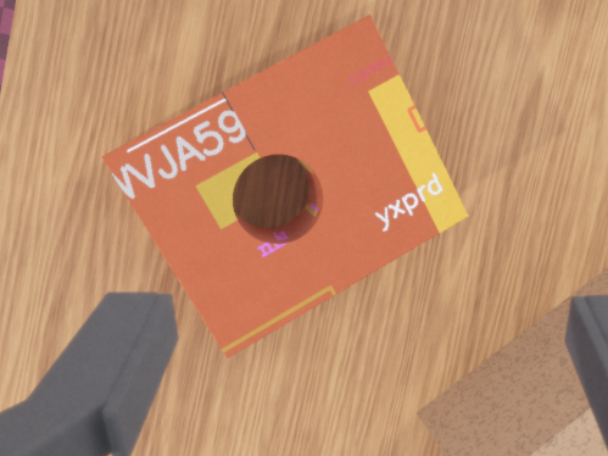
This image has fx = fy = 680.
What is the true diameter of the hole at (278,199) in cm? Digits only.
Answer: 3.6
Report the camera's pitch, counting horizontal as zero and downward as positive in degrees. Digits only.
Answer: 77
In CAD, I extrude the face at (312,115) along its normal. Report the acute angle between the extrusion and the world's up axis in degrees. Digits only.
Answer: 0
